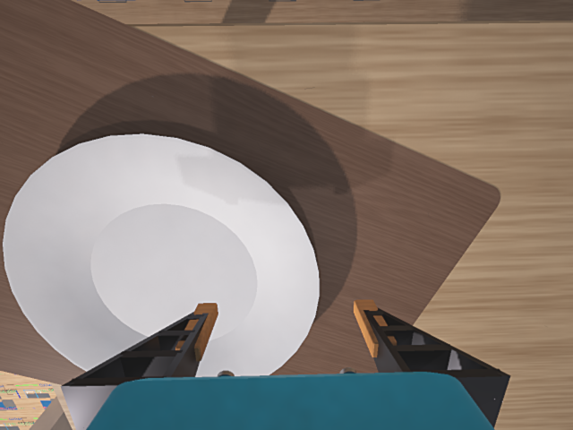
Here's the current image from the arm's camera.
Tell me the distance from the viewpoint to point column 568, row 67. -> 17.9 cm
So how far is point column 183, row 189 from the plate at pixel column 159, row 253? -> 6.7 cm
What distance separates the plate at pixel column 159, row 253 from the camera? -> 21.9 cm
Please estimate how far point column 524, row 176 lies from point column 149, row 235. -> 31.5 cm
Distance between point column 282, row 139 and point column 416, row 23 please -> 11.7 cm
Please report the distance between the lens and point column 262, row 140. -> 19.2 cm
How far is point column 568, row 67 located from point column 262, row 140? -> 22.5 cm
